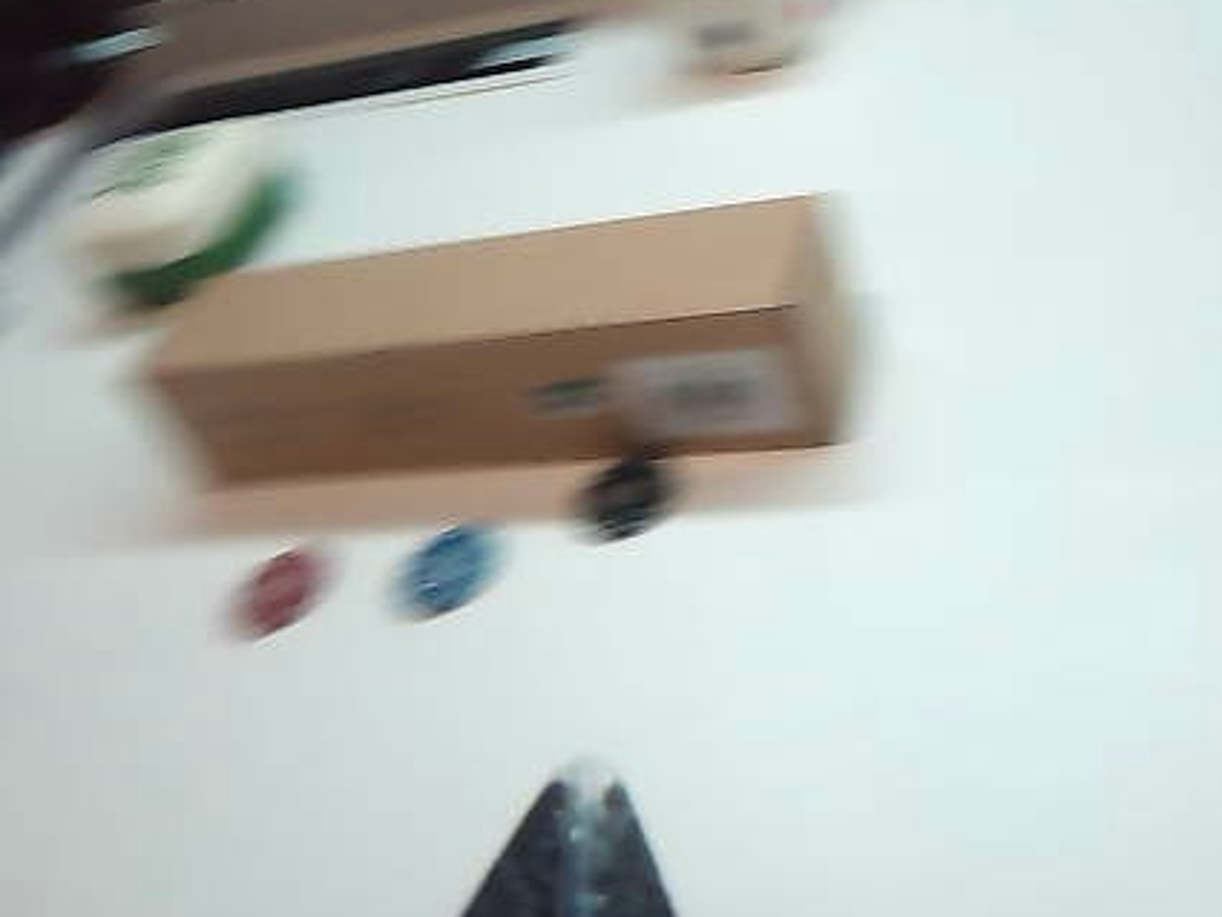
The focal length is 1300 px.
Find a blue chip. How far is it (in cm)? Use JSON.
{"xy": [452, 573], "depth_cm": 48.3}
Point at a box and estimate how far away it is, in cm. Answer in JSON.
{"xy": [504, 334], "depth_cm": 47.3}
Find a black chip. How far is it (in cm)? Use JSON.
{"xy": [625, 498], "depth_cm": 48.3}
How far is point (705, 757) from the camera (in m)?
0.389
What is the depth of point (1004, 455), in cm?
44.1
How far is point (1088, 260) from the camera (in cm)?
50.2
